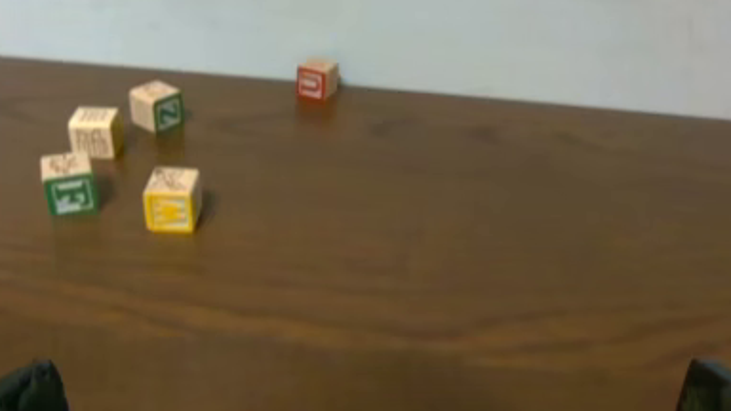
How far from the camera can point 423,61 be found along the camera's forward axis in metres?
0.59

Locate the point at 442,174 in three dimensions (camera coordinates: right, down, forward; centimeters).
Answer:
(6.0, -2.5, 48.3)

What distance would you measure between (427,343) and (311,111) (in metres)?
0.29

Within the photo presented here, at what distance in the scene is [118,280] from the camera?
355 mm

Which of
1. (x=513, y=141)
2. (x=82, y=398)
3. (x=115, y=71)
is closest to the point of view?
(x=82, y=398)

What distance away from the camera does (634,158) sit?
525 mm

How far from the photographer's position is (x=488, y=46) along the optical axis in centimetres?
58.4

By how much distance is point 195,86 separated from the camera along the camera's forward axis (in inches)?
22.87

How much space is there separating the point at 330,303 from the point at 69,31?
423 mm

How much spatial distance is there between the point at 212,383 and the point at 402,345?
0.10m

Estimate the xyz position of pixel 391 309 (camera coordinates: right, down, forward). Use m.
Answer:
(0.014, 0.059, 0.352)

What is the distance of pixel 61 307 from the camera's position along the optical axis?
335mm

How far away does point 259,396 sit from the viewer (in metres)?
0.30

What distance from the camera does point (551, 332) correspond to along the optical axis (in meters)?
0.35

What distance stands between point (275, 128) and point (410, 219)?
0.16 metres

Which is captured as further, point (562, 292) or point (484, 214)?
point (484, 214)

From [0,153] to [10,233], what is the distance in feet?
0.35

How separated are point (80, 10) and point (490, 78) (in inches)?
15.68

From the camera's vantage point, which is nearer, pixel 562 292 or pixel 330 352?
pixel 330 352

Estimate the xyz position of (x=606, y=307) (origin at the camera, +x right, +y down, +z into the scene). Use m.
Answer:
(0.142, 0.060, 0.367)

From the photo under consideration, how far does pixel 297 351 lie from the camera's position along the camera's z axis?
0.32 metres

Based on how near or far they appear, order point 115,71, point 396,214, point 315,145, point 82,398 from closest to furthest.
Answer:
point 82,398, point 396,214, point 315,145, point 115,71

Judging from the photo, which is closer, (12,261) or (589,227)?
(12,261)
